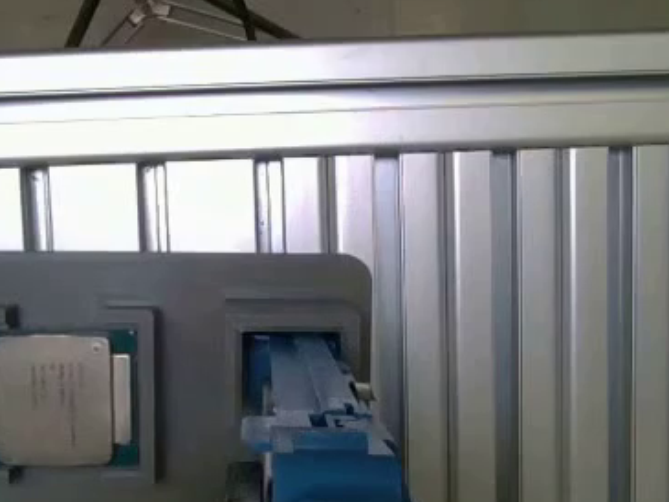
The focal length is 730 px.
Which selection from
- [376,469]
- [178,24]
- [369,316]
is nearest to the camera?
[376,469]

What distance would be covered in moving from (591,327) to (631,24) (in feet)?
3.29

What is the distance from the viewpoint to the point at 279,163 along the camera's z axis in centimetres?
25.5

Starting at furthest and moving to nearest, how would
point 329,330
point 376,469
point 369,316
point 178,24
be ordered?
1. point 178,24
2. point 369,316
3. point 329,330
4. point 376,469

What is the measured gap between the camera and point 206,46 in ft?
0.81

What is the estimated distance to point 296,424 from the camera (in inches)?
5.52

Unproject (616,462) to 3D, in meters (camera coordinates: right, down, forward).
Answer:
(0.100, 0.076, 0.268)

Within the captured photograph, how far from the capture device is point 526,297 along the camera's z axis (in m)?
0.27

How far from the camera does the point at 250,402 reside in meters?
0.22

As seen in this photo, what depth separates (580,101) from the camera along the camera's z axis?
26.9 centimetres

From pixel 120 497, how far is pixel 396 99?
0.543ft

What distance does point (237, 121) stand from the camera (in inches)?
9.85

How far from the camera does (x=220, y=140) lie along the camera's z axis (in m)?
0.25

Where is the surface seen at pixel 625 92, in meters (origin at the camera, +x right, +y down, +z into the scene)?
(0.103, -0.056, 0.272)

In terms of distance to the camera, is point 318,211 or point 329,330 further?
point 318,211

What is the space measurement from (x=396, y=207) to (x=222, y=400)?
9.0 centimetres

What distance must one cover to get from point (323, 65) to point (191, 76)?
4.5cm

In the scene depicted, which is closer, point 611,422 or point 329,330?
point 329,330

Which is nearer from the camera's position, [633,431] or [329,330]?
[329,330]

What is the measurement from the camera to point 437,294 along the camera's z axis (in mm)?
261

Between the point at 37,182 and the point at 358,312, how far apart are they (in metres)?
0.12

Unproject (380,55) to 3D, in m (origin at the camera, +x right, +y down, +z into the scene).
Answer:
(0.015, -0.067, 0.256)
